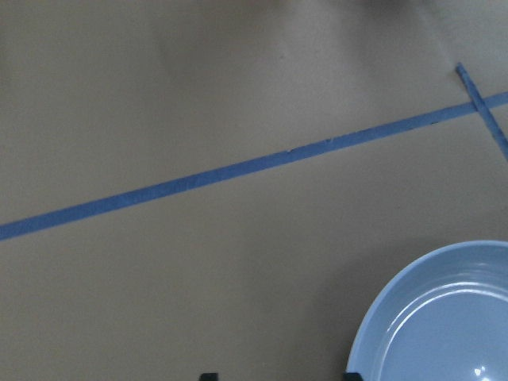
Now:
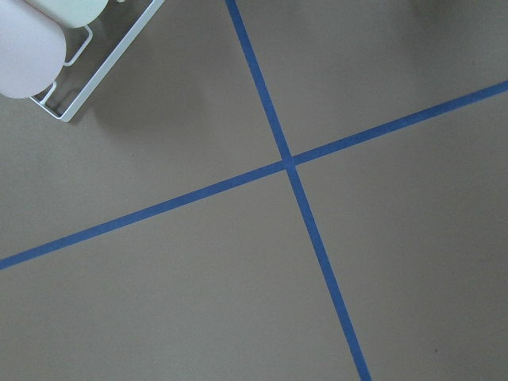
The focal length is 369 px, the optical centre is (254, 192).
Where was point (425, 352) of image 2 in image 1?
out of view
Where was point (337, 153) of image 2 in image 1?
[13, 244]
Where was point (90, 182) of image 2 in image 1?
out of view
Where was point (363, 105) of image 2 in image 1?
[71, 172]
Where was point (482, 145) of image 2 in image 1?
[245, 241]
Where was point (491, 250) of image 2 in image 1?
out of view
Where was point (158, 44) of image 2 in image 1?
out of view
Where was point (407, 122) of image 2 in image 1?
[135, 201]
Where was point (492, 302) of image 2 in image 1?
out of view
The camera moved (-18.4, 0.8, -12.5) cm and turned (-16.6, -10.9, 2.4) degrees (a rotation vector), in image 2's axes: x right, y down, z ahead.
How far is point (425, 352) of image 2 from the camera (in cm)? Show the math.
In image 1: out of view, so can't triangulate
Estimated depth ≈ 35.7 cm
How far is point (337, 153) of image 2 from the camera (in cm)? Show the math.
In image 1: (13, 244)
Lens distortion: small
Without the rotation = (13, 244) rotated by (16.6, 10.9, -2.4) degrees = (104, 144)
Shift in x = 104 − 337 = -233 px
Pixels from centre = 104 − 254 = -150 px
Depth = (focal length × move right − pixels from centre × move ahead) / shift = (369 × (-18.4) − (-150) × (-12.5)) / (-233) = (-6789.6 − 1875) / (-233) = -8664.6 / (-233) = 37.2 cm
